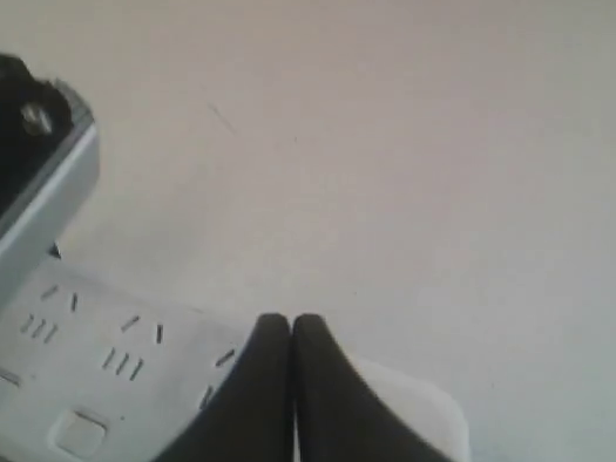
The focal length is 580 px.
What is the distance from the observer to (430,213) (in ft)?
0.82

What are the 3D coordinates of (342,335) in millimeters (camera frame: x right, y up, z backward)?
(13, -40, -223)

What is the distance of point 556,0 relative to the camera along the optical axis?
0.33 m

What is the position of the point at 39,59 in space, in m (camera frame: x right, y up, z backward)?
(-0.176, 0.112, -0.369)

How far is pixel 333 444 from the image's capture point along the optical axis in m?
0.07

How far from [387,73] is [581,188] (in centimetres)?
11.4

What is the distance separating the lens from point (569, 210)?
242 millimetres

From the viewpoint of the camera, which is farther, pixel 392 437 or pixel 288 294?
pixel 288 294

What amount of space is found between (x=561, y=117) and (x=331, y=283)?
13.5 cm

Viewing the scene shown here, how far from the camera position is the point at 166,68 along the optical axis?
34.2cm

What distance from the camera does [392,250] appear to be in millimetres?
243

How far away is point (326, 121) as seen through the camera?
0.29 metres

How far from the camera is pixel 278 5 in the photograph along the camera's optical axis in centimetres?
36.0

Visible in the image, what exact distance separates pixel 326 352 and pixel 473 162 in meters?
0.18

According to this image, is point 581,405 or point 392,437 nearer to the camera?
point 392,437

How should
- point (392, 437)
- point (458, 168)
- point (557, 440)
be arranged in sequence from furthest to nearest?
point (458, 168) → point (557, 440) → point (392, 437)

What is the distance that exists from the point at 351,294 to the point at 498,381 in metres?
0.06

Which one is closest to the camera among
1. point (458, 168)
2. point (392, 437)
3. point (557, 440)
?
point (392, 437)

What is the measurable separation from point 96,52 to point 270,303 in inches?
8.89

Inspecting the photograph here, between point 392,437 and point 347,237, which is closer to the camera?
point 392,437

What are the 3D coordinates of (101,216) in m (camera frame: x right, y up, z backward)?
(-0.101, 0.007, -0.280)

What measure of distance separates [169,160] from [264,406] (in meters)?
0.23

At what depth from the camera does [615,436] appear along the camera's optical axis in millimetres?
189
